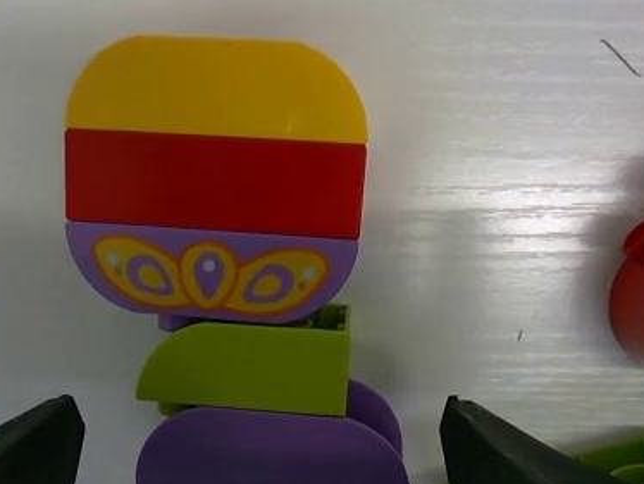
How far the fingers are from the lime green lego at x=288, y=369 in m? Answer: From the fingertips, the distance to the lime green lego at x=288, y=369 comes to 0.012 m.
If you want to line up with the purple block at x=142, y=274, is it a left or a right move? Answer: Aligning the TCP with the purple block at x=142, y=274 requires a shift to the left.
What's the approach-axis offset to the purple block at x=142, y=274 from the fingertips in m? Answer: Projected onto the approach axis, the distance from the fingertips to the purple block at x=142, y=274 comes to 0.022 m.
